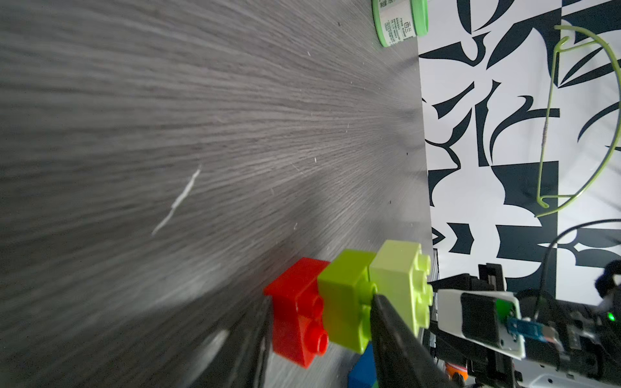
distance from camera to the square green brick at pixel (348, 290) (cm)? Digits only. -> 8.7
From what the wrist cam shows, up or down to be dead-on the square green brick at pixel (348, 290)? -> up
Is the square green brick at pixel (348, 290) located at the right of the gripper, in this picture? Reply YES or NO. -> YES
